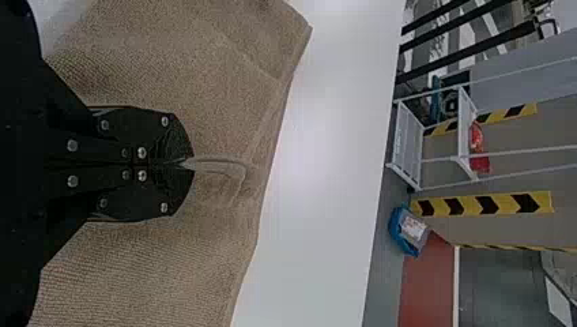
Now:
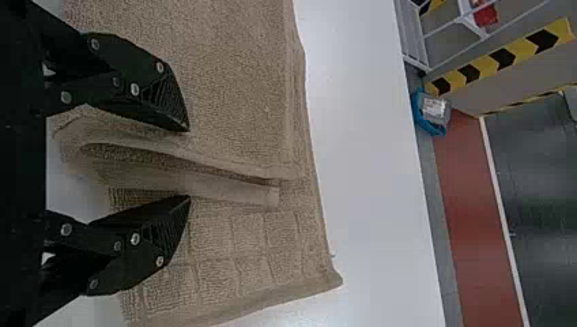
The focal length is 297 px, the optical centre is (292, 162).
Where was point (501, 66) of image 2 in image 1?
[484, 211]
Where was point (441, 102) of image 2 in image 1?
[421, 225]
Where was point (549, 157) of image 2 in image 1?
[513, 303]
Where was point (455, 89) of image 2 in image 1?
[437, 215]
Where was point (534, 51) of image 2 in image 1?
[516, 209]
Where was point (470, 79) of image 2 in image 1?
[453, 212]
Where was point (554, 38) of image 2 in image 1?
[536, 206]
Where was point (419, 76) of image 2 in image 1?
[408, 192]
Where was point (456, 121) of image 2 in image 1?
[432, 245]
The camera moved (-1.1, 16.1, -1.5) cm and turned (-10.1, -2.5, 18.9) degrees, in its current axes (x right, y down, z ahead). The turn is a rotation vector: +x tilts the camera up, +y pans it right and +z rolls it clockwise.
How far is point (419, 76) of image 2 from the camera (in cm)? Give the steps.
Same point in image 1: (408, 192)
Lens distortion: small
Without the rotation = (408, 192) rotated by (10.1, 2.5, -18.9) degrees = (419, 98)
Shift in y = 98 - 76 = 22 px
Pixels from centre = 98 - 162 = -64 px
Depth = (focal length * move down - pixels from centre * move ahead) / shift = (297 * 16.1 - (-64) * (-1.5)) / 22 = (4781.7 - 96) / 22 = 4685.7 / 22 = 213.0 cm
